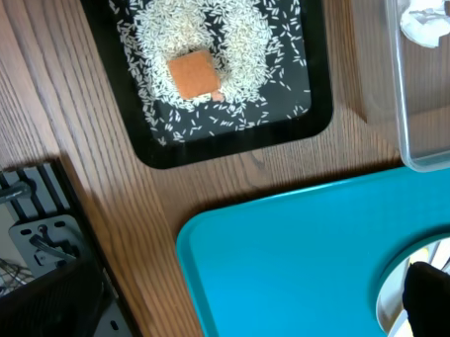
**Question:** If the end effector should aim straight at the orange cube located at (191, 68), what in-plane move is needed in cm? A rough figure will do. Format: JSON Use signs: + is right and up.
**Answer:** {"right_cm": -5, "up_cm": 2}

**Question:** The gripper must shift which way to line up with the black tray located at (288, 129), left or right? Format: JSON
**Answer:** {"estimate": "right"}

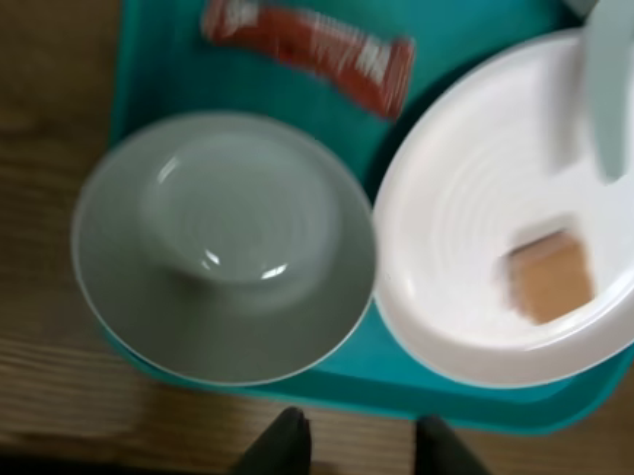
**Question:** If the end effector should aim straight at the teal tray located at (181, 75), what in-plane move is needed in cm? A rough figure will do. Format: JSON Use signs: + is right and up.
**Answer:** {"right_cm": -8, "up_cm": 6}

